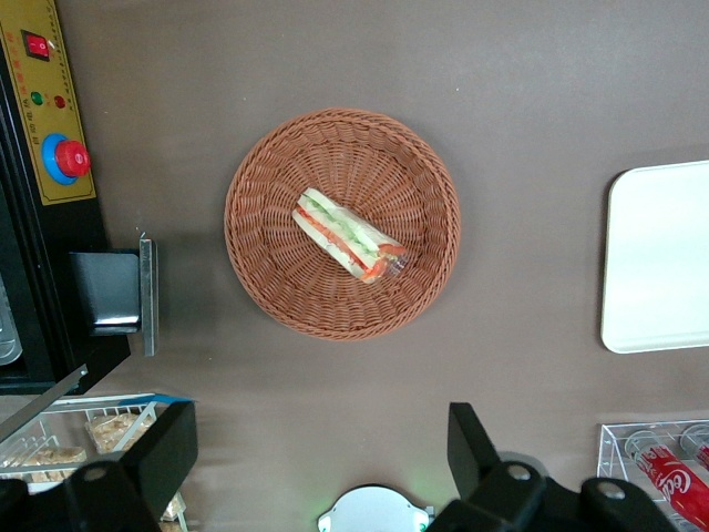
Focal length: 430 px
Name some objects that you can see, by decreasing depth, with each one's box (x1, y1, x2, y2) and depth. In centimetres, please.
- white wire basket: [0, 395, 166, 493], 69.8 cm
- white wire basket: [597, 419, 709, 532], 68.8 cm
- packaged bread: [86, 412, 154, 453], 66.3 cm
- packaged bread: [1, 447, 86, 482], 64.2 cm
- white tray: [602, 161, 709, 354], 59.7 cm
- red soda bottle: [625, 430, 709, 532], 57.3 cm
- brown wicker basket: [225, 109, 460, 340], 54.6 cm
- black yellow oven: [0, 0, 130, 393], 48.1 cm
- wrapped sandwich: [292, 188, 407, 284], 47.1 cm

